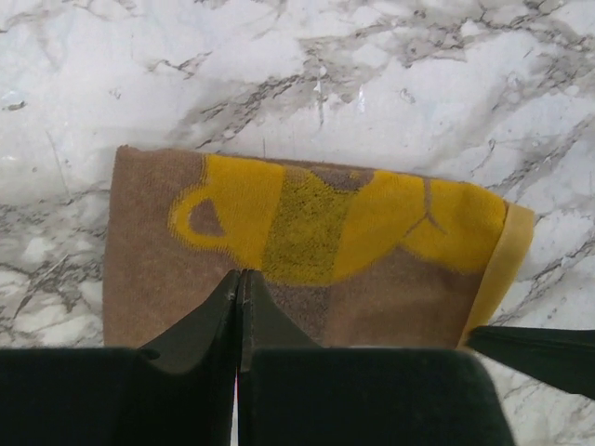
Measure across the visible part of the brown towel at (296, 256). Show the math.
Physical span ≈ 24.1 cm
Endpoints: (106, 245), (516, 269)
Span in pixels = sqrt((516 - 106)^2 + (269 - 245)^2) = 411 px
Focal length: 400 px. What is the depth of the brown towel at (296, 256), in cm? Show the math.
Distance from the camera = focal length * physical span / span in pixels = 400 * 24.1 / 411 = 23.5 cm
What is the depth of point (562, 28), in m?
0.277
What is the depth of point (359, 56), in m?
0.238
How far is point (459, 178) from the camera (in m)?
0.279
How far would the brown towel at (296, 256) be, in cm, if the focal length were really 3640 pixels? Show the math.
Distance from the camera = focal length * physical span / span in pixels = 3640 * 24.1 / 411 = 213.4 cm
